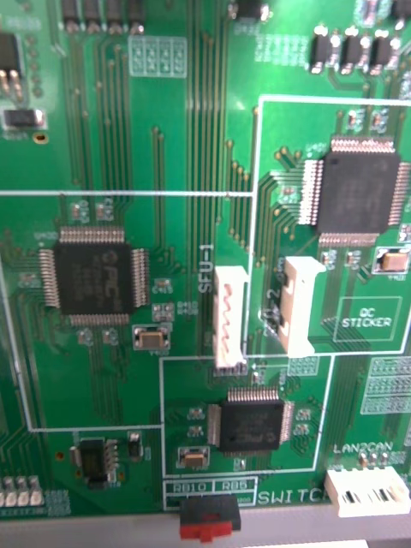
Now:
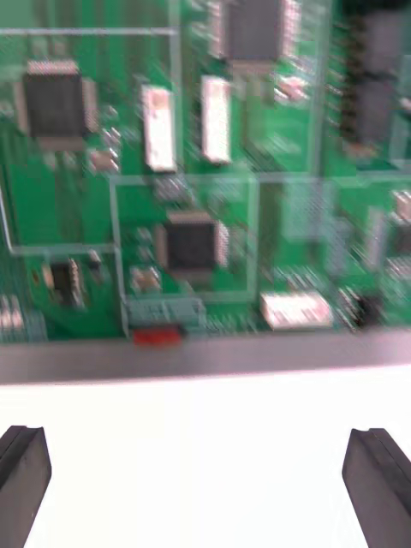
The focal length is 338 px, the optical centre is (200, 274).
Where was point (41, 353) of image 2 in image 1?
[63, 529]
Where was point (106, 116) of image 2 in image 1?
[158, 290]
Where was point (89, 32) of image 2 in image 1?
[143, 194]
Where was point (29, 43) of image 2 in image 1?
[63, 205]
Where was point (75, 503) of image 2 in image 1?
out of view
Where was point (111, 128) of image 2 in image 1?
[164, 302]
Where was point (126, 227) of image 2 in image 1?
[174, 406]
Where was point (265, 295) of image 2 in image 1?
[332, 473]
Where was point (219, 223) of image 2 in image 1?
[287, 400]
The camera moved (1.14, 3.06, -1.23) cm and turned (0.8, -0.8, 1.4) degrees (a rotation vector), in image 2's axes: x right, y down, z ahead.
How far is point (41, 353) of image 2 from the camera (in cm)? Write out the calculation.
In image 1: (63, 529)
Lens distortion: small
Corrected for the turn = (63, 529) rotated by (-0.8, 0.8, -1.4) degrees = (73, 538)
Disparity in y = 538 - 353 = 185 px
Pixels from centre = 538 - 274 = 264 px
Depth = (focal length * move down - pixels from centre * move ahead) / disparity = (338 * 3.06 - 264 * (-1.23)) / 185 = (1034.28 - (-324.72)) / 185 = 1359 / 185 = 7.3 cm
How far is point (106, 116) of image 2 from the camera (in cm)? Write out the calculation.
In image 1: (158, 290)
Lens distortion: small
Corrected for the turn = (158, 290) rotated by (-0.8, 0.8, -1.4) degrees = (163, 296)
Disparity in y = 296 - 116 = 180 px
Pixels from centre = 296 - 274 = 22 px
Depth = (focal length * move down - pixels from centre * move ahead) / disparity = (338 * 3.06 - 22 * (-1.23)) / 180 = (1034.28 - (-27.06)) / 180 = 1061.34 / 180 = 5.9 cm
